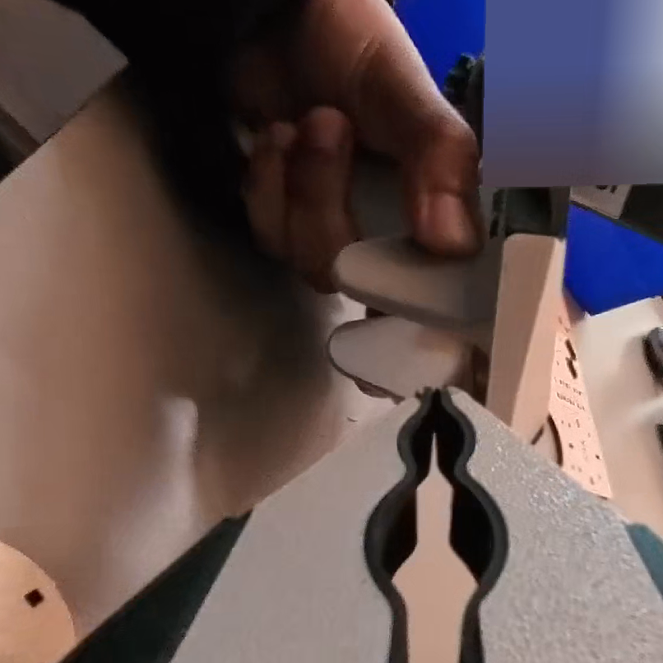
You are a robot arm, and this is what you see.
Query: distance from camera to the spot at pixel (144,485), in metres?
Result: 0.179 m
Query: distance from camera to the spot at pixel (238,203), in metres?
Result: 0.258 m
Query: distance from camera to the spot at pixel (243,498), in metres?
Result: 0.200 m
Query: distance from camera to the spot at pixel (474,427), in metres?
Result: 0.113 m
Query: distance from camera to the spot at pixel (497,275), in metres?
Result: 0.173 m
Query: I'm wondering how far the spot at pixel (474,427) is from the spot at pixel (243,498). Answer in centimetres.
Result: 10.7 cm
